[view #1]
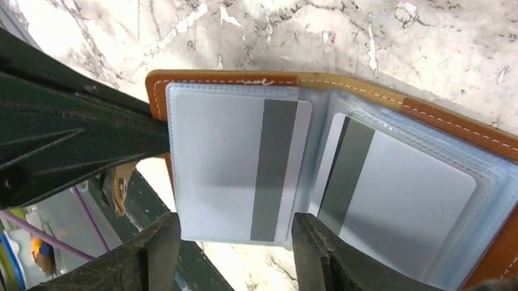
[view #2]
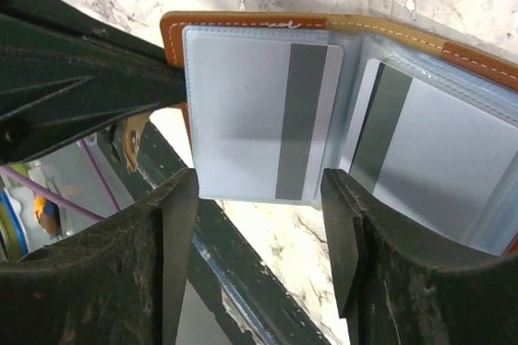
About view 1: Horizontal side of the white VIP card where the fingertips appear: left
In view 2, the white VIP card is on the right.
